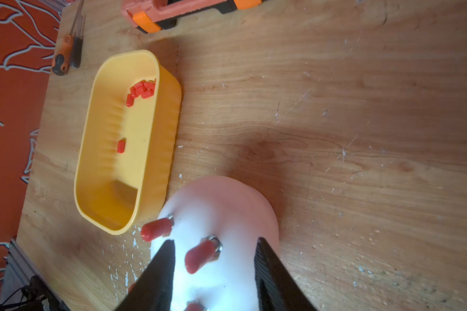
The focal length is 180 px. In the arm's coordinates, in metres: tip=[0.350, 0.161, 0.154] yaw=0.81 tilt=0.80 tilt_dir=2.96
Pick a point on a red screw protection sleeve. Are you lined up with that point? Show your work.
Red screw protection sleeve: at (200, 255)
Going straight down, the gripper lands at: (247, 229)
Offset right in the picture ≈ -0.017 m
Offset up in the picture ≈ -0.009 m
Picture right, in the arm's axes = (cos(yaw), sin(yaw)) = (cos(0.81), sin(0.81)) = (0.689, 0.724)
Picture up, in the arm's axes = (-sin(yaw), cos(yaw)) = (-0.724, 0.689)
Move = offset right × picture right + offset up × picture up = -0.017 × (0.689, 0.724) + (-0.009) × (-0.724, 0.689) = (-0.005, -0.019) m
Target = tip + move = (0.350, 0.161) + (-0.005, -0.019) = (0.345, 0.142) m
Length of the move = √((-0.005)² + (-0.019)²) = 0.01965 m
Lined up (within 0.02 m)? 0.01965 < 0.02, so yes
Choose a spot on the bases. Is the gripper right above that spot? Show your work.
Bases: at (216, 244)
Going straight down, the gripper lands at: (247, 229)
Offset right in the picture ≈ -0.016 m
Offset up in the picture ≈ -0.007 m
Picture right, in the arm's axes = (cos(yaw), sin(yaw)) = (cos(0.81), sin(0.81)) = (0.689, 0.724)
Picture up, in the arm's axes = (-sin(yaw), cos(yaw)) = (-0.724, 0.689)
Move = offset right × picture right + offset up × picture up = -0.016 × (0.689, 0.724) + (-0.007) × (-0.724, 0.689) = (-0.006, -0.016) m
Target = tip + move = (0.350, 0.161) + (-0.006, -0.016) = (0.344, 0.145) m
Length of the move = √((-0.006)² + (-0.016)²) = 0.017 m
Lined up (within 0.02 m)? 0.017 < 0.02, so yes
